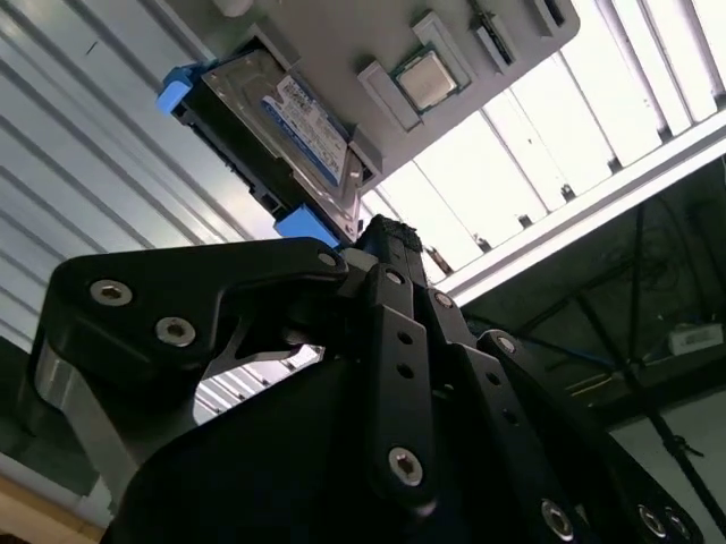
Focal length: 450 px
required jaw opening for the square chip at (429, 81):
3.0 centimetres
the square chip at (429, 81) distance from lens:
31.1 centimetres
the holder tray at (339, 35) depth from viewpoint:
30.6 centimetres
